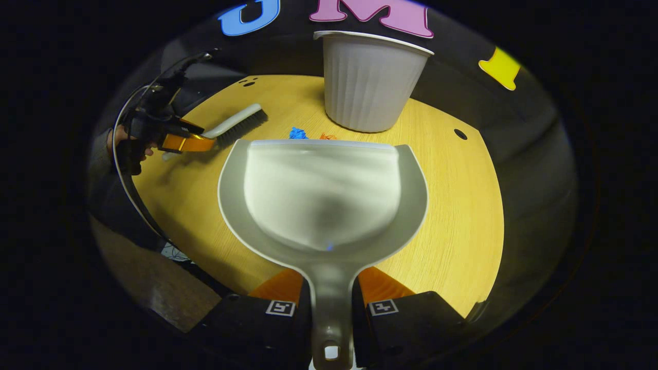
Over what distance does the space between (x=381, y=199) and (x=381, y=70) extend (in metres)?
0.231

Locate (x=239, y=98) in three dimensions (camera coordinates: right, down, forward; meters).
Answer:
(-0.336, -0.381, 0.452)

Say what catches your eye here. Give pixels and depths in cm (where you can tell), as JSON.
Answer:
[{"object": "round desktop", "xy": [462, 205], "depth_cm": 25.6}, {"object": "bin", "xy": [367, 85], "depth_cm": 22.6}, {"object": "grey dustpan", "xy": [321, 195]}, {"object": "blue scrap", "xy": [297, 133], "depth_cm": 30.5}, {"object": "broom", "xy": [236, 123], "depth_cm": 28.6}]

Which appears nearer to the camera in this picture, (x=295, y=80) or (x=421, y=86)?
(x=421, y=86)

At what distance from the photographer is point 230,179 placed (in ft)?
0.497

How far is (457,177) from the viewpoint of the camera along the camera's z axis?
0.292 meters

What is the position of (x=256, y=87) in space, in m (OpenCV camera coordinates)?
(-0.300, -0.475, 0.500)

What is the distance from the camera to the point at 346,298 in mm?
87

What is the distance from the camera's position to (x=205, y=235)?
0.685 feet

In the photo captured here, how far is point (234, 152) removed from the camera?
161mm

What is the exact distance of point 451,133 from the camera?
0.378 meters

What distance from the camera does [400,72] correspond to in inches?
7.40

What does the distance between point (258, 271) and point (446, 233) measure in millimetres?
314

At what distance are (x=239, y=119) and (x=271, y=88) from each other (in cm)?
32.3

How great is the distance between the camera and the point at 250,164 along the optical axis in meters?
0.181

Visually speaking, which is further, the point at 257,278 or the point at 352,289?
the point at 257,278

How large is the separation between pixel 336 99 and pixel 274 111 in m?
0.197

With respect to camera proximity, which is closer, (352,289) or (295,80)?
(352,289)
